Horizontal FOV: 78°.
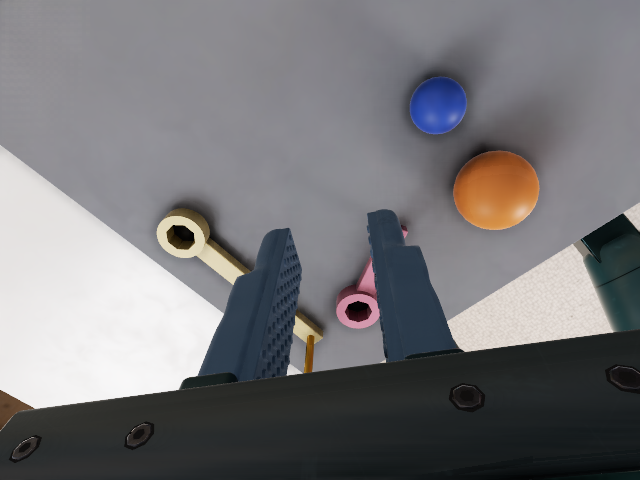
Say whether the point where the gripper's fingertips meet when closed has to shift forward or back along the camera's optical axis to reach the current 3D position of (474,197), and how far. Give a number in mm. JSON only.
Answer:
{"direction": "forward", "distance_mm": 66}

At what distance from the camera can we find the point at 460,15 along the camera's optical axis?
207 millimetres

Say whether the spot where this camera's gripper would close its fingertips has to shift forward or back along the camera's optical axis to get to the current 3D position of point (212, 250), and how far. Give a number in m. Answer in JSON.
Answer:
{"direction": "forward", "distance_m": 0.121}

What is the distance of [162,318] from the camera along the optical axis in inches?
12.91

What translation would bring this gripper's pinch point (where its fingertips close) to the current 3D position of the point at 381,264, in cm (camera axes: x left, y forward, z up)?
(-1.3, -3.9, -0.6)

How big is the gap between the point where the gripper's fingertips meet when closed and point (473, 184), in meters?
0.11

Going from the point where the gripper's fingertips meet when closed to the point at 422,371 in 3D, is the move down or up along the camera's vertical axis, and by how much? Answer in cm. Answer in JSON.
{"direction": "down", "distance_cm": 1.9}

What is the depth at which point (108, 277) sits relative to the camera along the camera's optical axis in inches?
12.18

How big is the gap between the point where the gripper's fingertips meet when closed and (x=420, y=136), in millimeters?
120

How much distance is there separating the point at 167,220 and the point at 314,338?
13.9 cm

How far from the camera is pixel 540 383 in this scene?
5.5 centimetres

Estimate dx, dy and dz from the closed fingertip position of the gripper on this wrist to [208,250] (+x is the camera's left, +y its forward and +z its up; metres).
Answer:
(0.082, 0.121, -0.006)

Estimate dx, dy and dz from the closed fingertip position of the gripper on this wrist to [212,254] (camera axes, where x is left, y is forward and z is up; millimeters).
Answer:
(80, 123, -9)

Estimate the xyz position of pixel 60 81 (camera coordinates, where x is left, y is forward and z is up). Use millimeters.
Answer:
(151, 231, 92)

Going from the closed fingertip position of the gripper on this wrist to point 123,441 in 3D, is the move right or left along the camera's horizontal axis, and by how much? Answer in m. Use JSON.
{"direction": "left", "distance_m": 0.036}

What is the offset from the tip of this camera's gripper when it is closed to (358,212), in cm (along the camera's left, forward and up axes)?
(-2.1, 11.2, 1.9)

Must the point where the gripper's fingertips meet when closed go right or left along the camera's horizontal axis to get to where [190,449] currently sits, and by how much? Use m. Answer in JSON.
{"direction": "left", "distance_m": 0.024}

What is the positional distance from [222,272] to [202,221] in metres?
0.04

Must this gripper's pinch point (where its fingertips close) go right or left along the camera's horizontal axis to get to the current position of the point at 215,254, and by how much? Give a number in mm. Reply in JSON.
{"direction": "left", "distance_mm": 78}
